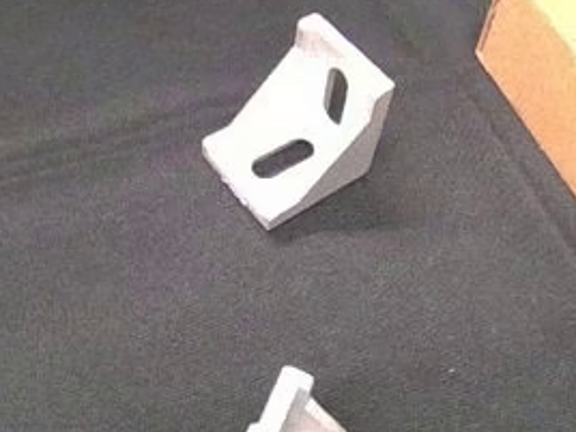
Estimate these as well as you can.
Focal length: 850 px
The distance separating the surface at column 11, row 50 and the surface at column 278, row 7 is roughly 96 mm.
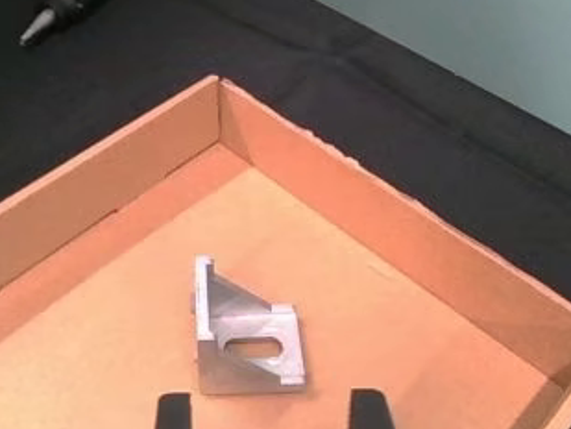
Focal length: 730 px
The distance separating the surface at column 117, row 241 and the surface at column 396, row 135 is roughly 151 mm.
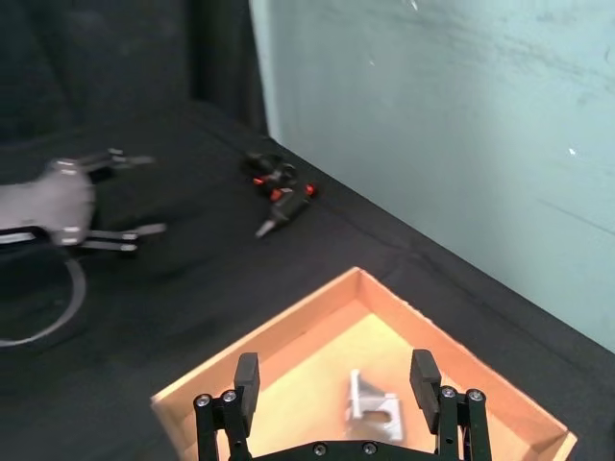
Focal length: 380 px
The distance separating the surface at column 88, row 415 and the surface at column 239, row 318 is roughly 139 mm.
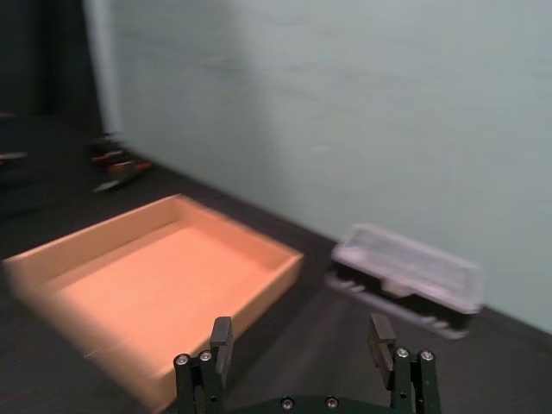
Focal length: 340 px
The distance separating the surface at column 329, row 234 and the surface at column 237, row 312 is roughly 554 mm.
